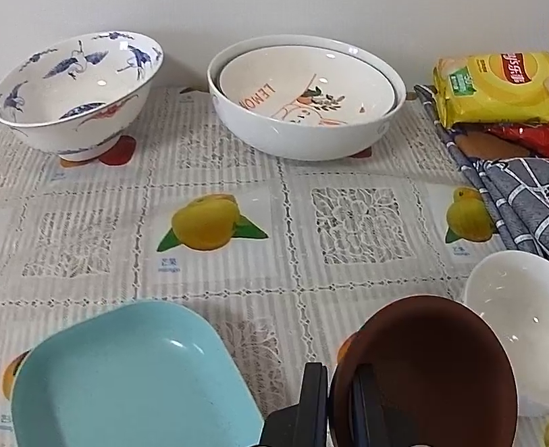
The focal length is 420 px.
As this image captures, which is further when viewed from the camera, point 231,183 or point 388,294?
point 231,183

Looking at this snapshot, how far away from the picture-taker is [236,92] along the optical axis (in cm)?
42.3

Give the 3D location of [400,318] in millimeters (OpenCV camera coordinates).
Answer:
(39, 29, 122)

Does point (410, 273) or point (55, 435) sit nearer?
point (55, 435)

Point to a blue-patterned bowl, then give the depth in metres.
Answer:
(80,91), 0.423 metres

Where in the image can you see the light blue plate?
[127,402]

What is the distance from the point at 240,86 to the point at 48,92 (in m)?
0.219

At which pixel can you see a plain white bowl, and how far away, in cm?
(539, 335), 26.5 cm

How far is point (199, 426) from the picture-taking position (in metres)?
0.225

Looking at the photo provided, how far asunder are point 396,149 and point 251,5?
23.6cm

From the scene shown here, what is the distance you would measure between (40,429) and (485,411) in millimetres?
238

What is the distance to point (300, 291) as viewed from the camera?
30.4 cm

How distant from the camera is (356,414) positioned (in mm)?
89

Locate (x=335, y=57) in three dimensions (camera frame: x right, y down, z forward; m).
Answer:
(0.064, -0.194, 0.452)

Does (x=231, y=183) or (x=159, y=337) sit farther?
(x=231, y=183)

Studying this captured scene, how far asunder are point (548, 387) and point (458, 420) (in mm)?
191

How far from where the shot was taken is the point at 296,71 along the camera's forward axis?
1.513 feet

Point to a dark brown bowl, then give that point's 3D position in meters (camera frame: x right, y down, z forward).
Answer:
(438, 382), at (0.054, 0.053, 0.124)

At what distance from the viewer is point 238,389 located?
0.220m

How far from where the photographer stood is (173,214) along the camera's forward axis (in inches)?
13.31

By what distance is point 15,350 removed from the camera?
255 millimetres

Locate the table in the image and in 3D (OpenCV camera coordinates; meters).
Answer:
(87, 233), at (-0.159, 0.005, 0.328)
